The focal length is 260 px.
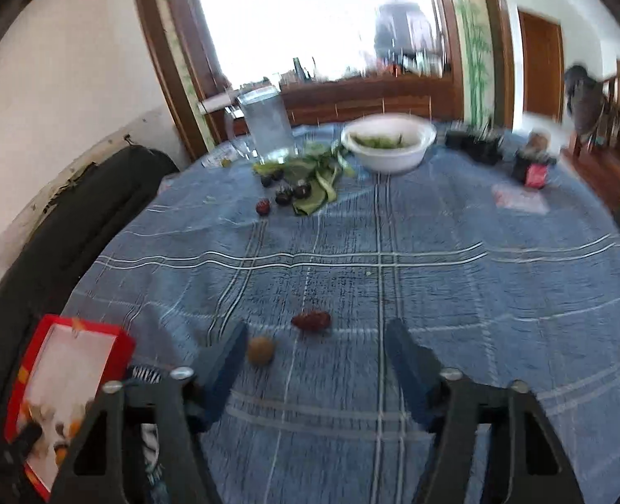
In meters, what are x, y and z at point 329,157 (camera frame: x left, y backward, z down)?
(-0.032, -0.419, -0.161)

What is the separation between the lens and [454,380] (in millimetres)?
63

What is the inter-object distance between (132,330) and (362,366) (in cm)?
26.4

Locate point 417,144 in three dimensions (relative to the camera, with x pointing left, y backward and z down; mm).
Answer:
(-169, -354, -171)

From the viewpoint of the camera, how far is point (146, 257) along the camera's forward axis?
1.143ft

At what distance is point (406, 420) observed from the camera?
13.4cm

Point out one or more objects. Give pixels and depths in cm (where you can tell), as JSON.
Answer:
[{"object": "clear jug", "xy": [268, 124]}, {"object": "brown round fruit", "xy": [260, 351], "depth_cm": 18.4}, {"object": "red date", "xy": [311, 320], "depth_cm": 20.1}]

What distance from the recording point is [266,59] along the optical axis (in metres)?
1.040

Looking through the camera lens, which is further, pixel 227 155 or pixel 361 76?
pixel 361 76

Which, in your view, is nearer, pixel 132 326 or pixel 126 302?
pixel 132 326

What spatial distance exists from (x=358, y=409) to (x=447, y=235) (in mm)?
198

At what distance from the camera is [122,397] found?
0.055 metres

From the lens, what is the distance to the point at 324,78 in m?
0.930

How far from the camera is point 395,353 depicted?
0.090 meters

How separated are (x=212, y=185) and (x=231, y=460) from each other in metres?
0.471

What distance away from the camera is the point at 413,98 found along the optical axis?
837 millimetres

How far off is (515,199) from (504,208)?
4.0 centimetres

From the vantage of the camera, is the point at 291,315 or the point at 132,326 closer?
the point at 291,315
